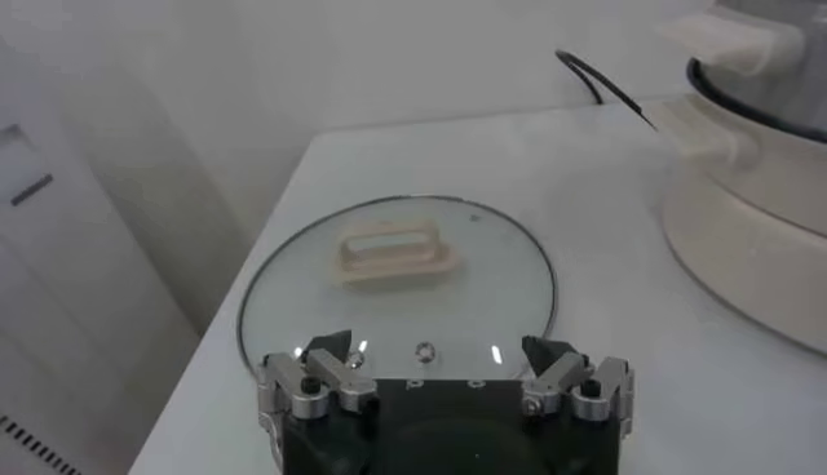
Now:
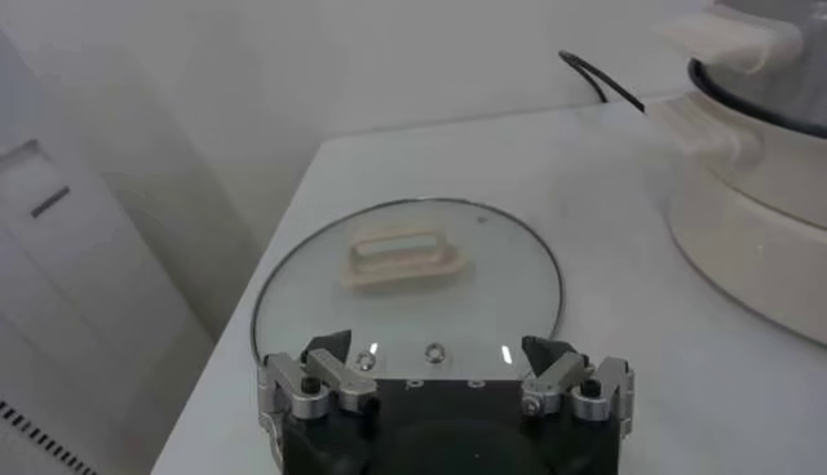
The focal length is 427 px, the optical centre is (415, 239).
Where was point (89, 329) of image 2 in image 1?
[71, 322]
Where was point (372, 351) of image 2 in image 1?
[361, 349]
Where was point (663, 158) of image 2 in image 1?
[657, 160]
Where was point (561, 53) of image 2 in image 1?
[557, 52]
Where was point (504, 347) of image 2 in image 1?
[494, 347]
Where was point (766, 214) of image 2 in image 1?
[762, 218]
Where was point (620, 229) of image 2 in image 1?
[614, 230]
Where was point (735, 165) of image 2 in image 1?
[732, 168]
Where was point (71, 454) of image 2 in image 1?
[49, 450]
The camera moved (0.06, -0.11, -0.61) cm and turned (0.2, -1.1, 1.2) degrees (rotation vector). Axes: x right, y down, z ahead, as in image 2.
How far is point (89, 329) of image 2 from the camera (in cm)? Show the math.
Same point in image 1: (71, 322)
Lens distortion: small
Without the rotation = (71, 322) rotated by (-0.2, 1.1, -1.2) degrees = (86, 329)
Shift in x = 86 - 89 = -3 px, too small to triangulate
Estimated depth ~ 56.7 cm
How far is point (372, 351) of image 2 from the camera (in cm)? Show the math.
Same point in image 1: (361, 349)
Lens distortion: small
Without the rotation = (361, 349) rotated by (-0.2, 1.1, -1.2) degrees = (372, 351)
Shift in x = 372 - 372 = 0 px, too small to triangulate
Estimated depth ~ 33.9 cm
